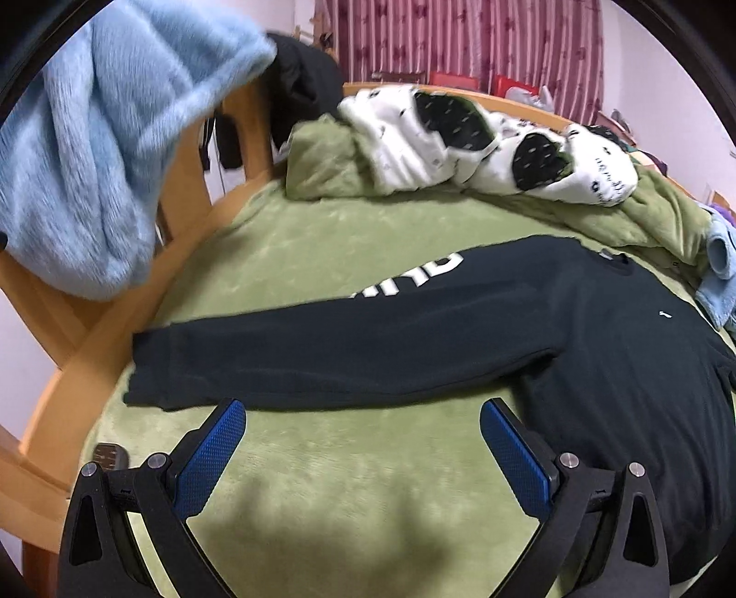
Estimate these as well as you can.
distance from camera to the spot at pixel [489, 207]: 54.4cm
distance from the spot at pixel [225, 217] to the spot at pixel [491, 331]: 47.5cm
distant one of the spot at pixel [225, 217], the spot at pixel [386, 445]: The spot at pixel [225, 217]
the spot at pixel [341, 171] camera depth: 51.1cm
the spot at pixel [491, 331] depth: 25.4cm
